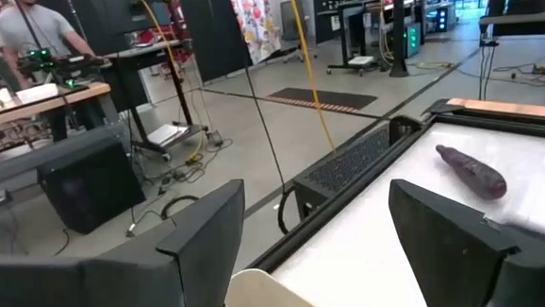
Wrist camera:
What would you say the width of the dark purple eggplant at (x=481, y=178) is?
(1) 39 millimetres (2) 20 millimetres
1
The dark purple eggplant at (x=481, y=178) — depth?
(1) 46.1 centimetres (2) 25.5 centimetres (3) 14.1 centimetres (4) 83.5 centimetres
1
